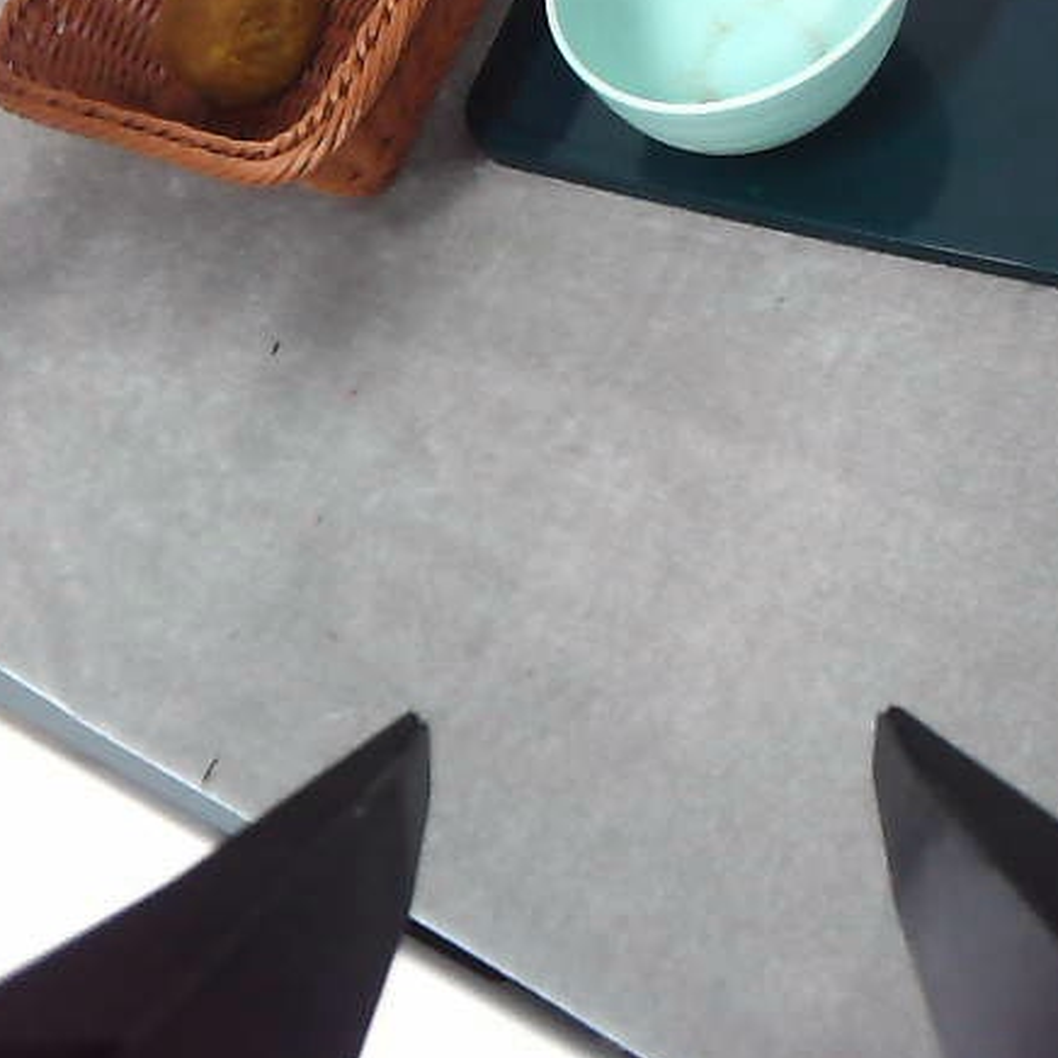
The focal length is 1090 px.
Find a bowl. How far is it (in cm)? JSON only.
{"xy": [721, 25], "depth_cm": 39.7}
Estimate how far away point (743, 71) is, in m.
0.39
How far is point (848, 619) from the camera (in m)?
0.32
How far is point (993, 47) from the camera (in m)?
0.37
